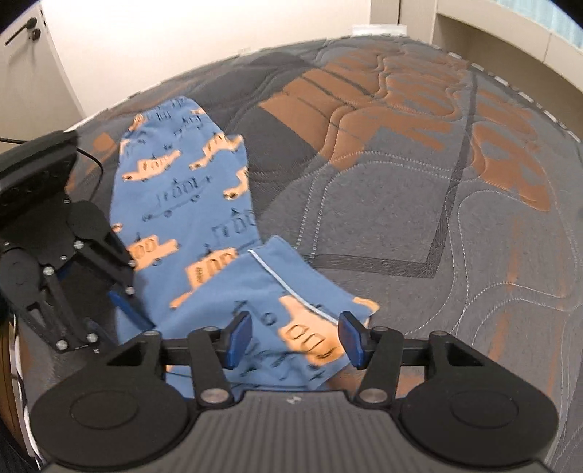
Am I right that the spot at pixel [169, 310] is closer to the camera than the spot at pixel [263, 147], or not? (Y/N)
Y
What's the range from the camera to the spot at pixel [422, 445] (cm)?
4.0 cm
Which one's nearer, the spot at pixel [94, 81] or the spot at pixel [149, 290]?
The spot at pixel [149, 290]
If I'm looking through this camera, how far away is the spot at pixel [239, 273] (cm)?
24.6 cm
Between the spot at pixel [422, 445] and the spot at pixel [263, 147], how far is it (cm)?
37.9 cm
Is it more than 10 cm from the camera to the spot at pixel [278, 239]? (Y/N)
Y
